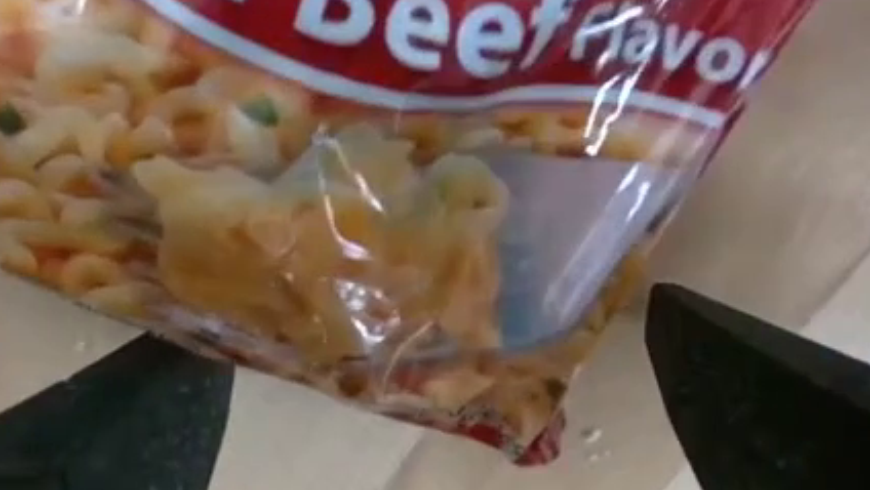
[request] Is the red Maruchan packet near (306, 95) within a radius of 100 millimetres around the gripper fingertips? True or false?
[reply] True.
